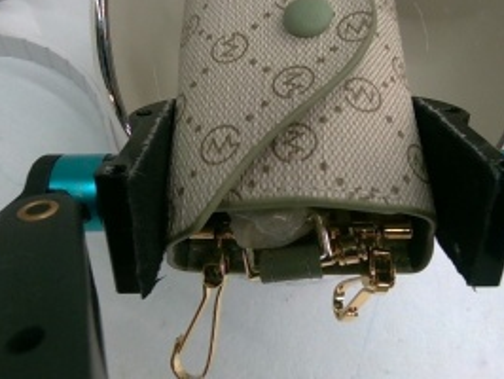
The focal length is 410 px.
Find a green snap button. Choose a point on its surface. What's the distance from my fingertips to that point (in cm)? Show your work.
Where the fingertips would meet: pixel (293, 175), depth: about 11.2 cm
Green snap button: pixel (309, 12), depth: about 9.5 cm
Ahead = object depth - fingertip depth = 9.5 - 11.2 = -1.7 cm
Right of the fingertips: about 0.2 cm
Down from the fingertips: about -3.8 cm
Distance = sqrt(ahead^2 + right^2 + down^2) = sqrt((-1.7)^2 + 0.2^2 + (-3.8)^2) = 4.2 cm
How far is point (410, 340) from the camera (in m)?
0.174
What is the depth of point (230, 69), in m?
0.096
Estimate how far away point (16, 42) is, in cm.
17.7
